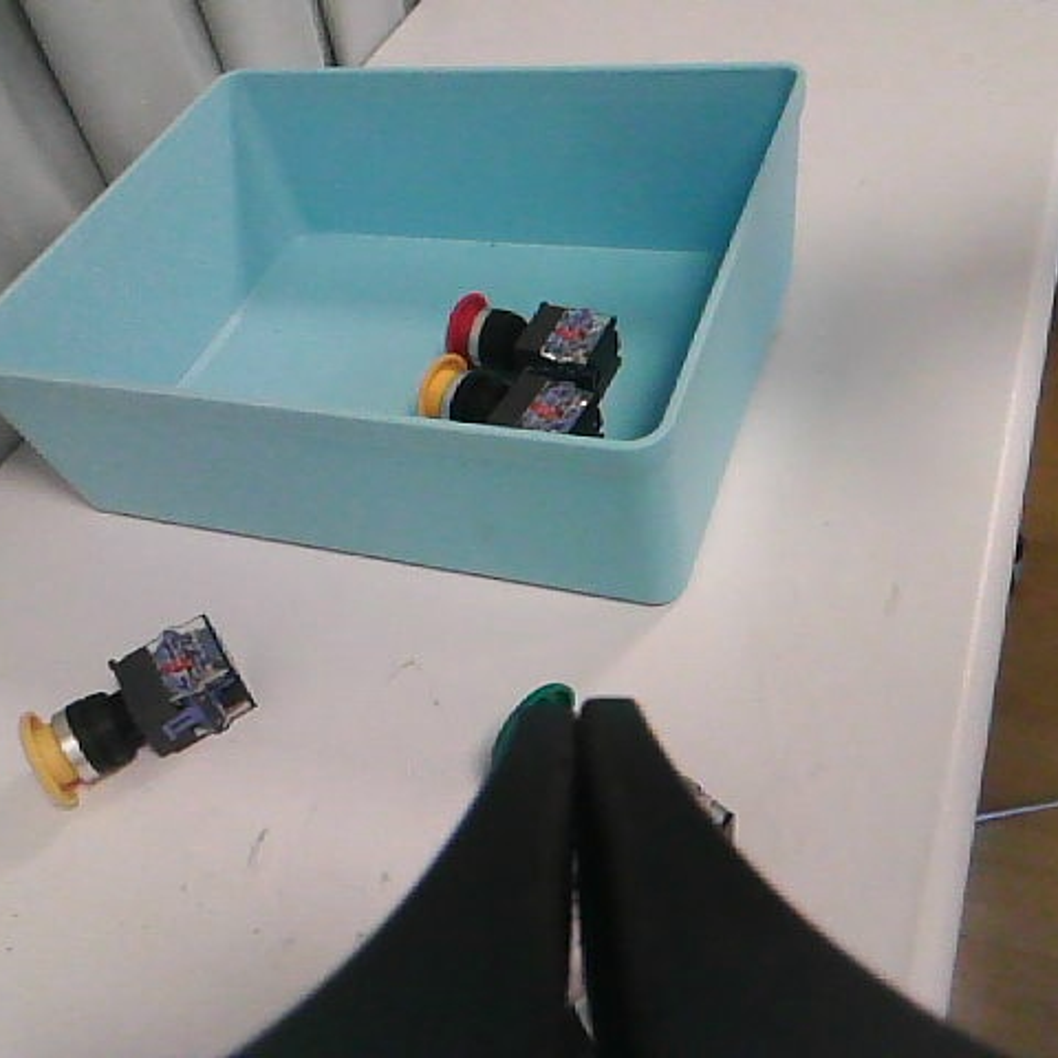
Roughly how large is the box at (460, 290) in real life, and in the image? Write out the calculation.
True size ≈ 30.9 cm
Opposite edges: (75, 224), (766, 343)
Apparent size = √((766 - 75)² + (343 - 224)²) = 701 px
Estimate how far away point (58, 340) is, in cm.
47.5
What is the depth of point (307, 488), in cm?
41.8
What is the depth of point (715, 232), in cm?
55.0
